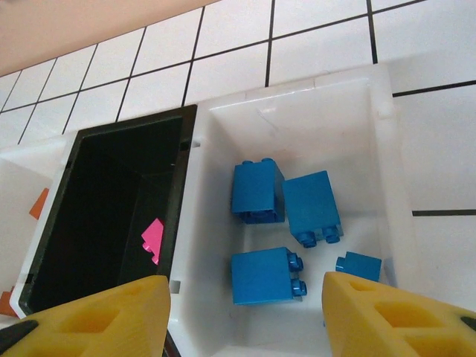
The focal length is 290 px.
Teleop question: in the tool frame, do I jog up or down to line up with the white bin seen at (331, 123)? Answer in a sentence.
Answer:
For pointing at the white bin seen at (331, 123), the required vertical shift in the tool frame is up.
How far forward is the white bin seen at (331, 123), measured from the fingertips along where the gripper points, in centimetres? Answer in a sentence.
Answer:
The approach depth from the fingertips to the white bin seen at (331, 123) is about 12.0 centimetres.
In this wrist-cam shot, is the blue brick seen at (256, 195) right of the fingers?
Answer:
Yes
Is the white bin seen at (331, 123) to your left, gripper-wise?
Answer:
No
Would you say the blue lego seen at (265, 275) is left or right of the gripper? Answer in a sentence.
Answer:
Compared with the jaws, the blue lego seen at (265, 275) is off to the right.
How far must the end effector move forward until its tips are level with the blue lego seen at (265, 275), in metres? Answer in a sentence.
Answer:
The remaining forward travel before the fingers are even with the blue lego seen at (265, 275) is 0.071 metres.
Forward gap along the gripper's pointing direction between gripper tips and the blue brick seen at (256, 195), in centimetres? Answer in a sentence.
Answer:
Along the gripper's pointing direction, the blue brick seen at (256, 195) lies ahead of the fingertips by 11.6 centimetres.
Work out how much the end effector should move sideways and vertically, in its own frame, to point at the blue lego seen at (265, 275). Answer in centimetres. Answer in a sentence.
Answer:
The in-plane displacement from the gripper axis to the blue lego seen at (265, 275) amounts to 1.5 centimetres right and 6.3 centimetres down.
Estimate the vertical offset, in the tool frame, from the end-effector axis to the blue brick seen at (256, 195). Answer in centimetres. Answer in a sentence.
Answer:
The gripper's vertical error to the blue brick seen at (256, 195), expressed in its own frame, is 3.0 centimetres down.
